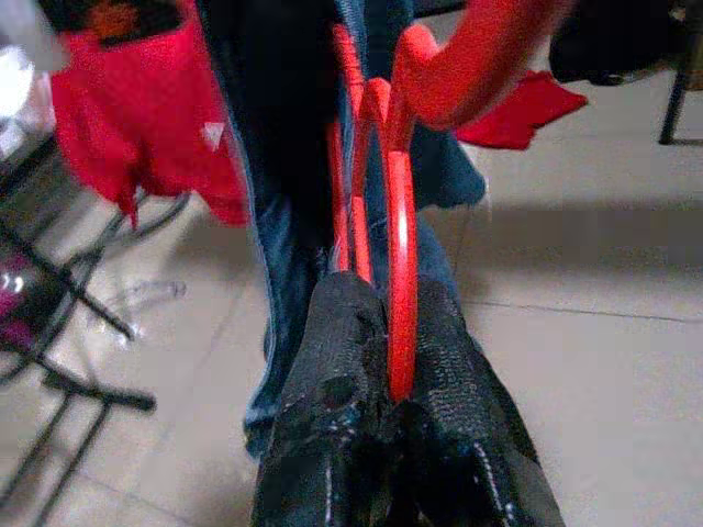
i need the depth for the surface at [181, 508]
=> roughly 81.9 cm
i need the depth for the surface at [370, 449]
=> roughly 5.4 cm
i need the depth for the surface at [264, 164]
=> roughly 18.4 cm
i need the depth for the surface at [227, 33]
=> roughly 15.1 cm
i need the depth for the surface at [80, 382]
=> roughly 107.8 cm
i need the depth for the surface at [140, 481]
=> roughly 87.9 cm
